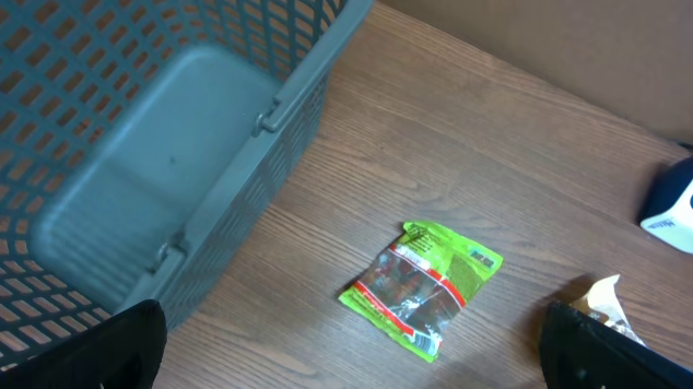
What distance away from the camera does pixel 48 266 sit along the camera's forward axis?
441 mm

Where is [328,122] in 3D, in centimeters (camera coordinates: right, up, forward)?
(-2.7, 10.6, 52.9)

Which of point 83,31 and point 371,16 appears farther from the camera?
point 371,16

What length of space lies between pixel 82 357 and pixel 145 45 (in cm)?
49.2

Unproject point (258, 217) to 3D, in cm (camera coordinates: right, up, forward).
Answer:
(-11.4, -3.1, 46.3)

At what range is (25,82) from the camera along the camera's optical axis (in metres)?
0.34

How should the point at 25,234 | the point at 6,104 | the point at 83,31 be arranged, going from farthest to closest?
the point at 25,234 > the point at 83,31 > the point at 6,104

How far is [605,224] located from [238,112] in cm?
55.7

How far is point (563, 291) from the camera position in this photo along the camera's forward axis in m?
0.49

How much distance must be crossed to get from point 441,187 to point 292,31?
0.29m

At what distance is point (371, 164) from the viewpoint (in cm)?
51.7

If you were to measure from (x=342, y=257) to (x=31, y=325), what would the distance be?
0.32m

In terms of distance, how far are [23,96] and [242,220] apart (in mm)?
243

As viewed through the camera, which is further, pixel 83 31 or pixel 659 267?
pixel 659 267

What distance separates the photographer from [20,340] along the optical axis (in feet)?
1.00

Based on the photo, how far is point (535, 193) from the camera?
51.8 cm

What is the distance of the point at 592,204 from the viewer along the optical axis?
1.700 ft

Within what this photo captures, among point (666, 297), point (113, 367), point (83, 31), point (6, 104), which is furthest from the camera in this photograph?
point (666, 297)

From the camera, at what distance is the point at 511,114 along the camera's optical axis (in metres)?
0.55

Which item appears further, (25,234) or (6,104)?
(25,234)

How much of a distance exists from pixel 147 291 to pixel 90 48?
0.33m

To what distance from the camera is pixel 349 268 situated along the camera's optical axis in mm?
481

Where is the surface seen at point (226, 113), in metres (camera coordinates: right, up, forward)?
(-0.171, 0.117, 0.509)
